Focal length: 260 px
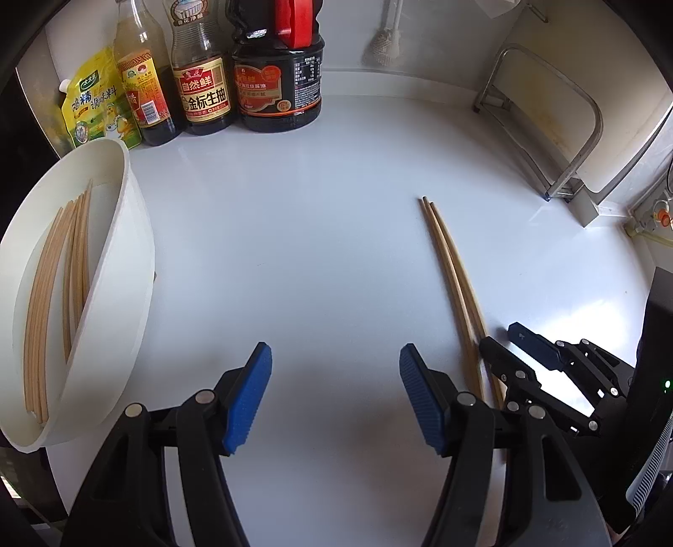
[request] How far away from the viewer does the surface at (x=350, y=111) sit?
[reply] 28.3 centimeters.
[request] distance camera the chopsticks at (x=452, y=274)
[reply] 19.0 centimeters.
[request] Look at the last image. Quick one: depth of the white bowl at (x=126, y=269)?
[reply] 11.4 centimeters.
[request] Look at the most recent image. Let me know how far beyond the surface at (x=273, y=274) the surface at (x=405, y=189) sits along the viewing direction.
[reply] 4.5 centimeters.
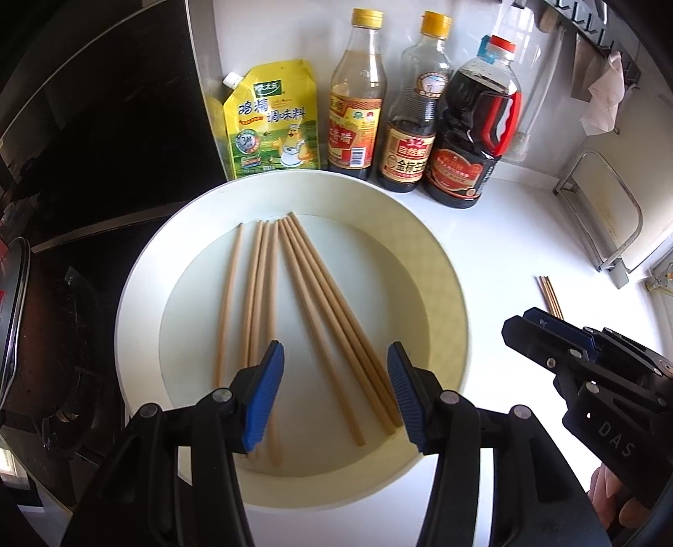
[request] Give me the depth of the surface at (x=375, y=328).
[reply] 22.6 centimeters.
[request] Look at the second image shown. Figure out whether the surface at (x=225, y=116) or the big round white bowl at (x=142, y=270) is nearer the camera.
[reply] The big round white bowl at (x=142, y=270).
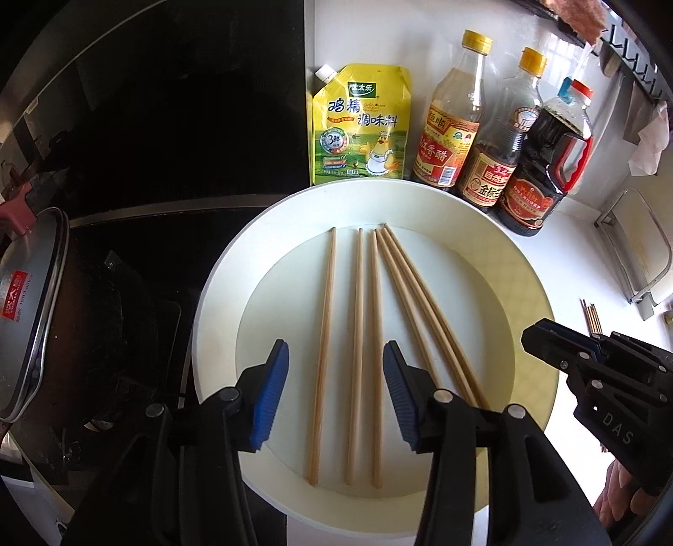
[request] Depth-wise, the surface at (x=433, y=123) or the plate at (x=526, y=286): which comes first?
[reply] The plate at (x=526, y=286).
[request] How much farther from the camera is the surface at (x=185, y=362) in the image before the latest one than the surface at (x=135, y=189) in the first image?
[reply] 6.5 centimeters.
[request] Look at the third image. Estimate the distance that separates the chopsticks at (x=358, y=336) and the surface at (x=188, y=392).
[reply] 16.5 centimeters.
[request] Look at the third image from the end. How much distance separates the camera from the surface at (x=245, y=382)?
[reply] 8.7 centimeters.
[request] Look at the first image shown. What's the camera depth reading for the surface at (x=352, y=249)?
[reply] 19.6 centimeters.
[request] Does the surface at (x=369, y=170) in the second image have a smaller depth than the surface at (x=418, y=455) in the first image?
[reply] No.
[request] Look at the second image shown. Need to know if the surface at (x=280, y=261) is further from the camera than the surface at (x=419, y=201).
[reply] No.
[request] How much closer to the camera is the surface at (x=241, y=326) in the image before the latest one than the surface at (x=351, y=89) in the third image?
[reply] 3.4 centimeters.
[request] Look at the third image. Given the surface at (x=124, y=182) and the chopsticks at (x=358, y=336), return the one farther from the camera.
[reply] The surface at (x=124, y=182).
